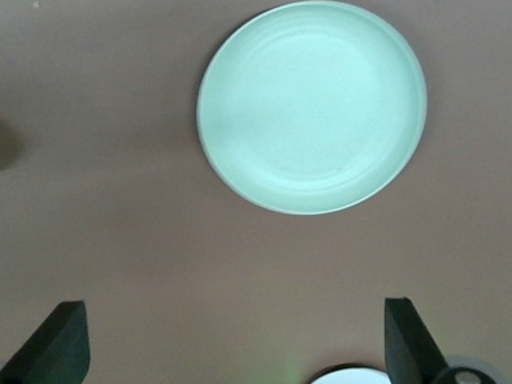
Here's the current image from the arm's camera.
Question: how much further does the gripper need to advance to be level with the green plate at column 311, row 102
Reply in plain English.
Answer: Looking down the gripper's axis, the fingertips are behind the green plate at column 311, row 102 by 0.355 metres.

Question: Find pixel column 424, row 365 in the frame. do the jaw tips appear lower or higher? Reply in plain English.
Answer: The jaw tips are higher in the frame.

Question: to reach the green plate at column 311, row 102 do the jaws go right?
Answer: Yes.

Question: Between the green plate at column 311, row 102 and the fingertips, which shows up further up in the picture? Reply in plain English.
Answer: The green plate at column 311, row 102 is further up in the picture.

